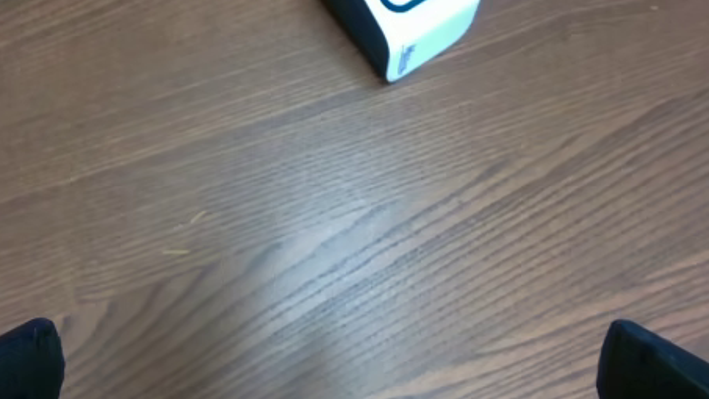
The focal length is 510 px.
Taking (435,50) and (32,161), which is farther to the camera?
(435,50)

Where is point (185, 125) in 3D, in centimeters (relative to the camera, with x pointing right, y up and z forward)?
(-12.7, 5.5, 37.3)

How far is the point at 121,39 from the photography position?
0.380m

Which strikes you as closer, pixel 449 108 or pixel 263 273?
pixel 263 273

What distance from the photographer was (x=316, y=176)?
0.381m

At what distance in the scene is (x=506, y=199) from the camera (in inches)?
15.74

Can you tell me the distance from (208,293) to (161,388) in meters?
0.067

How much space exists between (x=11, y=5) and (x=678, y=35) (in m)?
0.565

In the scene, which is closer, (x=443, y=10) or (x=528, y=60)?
(x=443, y=10)

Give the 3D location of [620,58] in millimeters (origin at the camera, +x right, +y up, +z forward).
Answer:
(230, 122, 445)

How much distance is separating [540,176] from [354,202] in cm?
15.1

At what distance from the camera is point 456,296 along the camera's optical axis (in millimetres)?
376

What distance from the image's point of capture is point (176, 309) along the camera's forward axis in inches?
13.54

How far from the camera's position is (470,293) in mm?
379

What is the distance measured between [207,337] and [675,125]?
1.349ft

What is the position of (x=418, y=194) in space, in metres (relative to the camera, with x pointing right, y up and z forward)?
(0.048, 0.004, 0.389)

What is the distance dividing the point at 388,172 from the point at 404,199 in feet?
0.077

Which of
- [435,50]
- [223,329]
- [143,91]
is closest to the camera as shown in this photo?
[223,329]

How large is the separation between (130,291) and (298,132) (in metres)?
0.165

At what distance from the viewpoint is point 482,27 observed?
432mm

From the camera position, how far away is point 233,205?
0.366 meters

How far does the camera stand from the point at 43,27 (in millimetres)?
372

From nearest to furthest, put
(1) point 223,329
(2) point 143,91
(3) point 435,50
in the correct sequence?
(1) point 223,329
(2) point 143,91
(3) point 435,50
